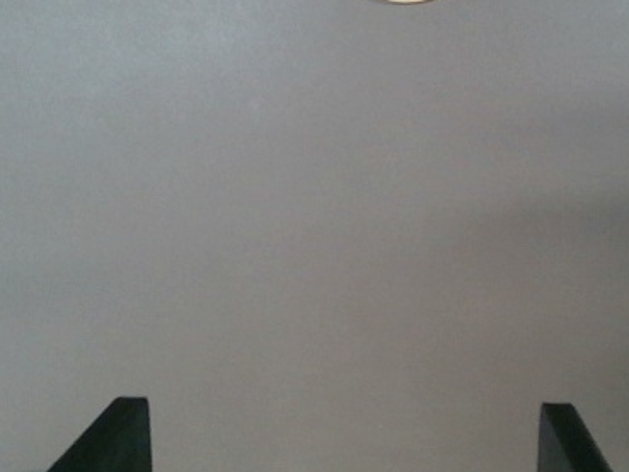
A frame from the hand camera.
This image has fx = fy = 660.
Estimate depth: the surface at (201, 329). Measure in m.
Roughly 0.659 meters.

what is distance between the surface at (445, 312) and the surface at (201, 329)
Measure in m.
My estimate is 0.235 meters.

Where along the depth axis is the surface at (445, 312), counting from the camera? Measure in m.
Around 0.627 meters.

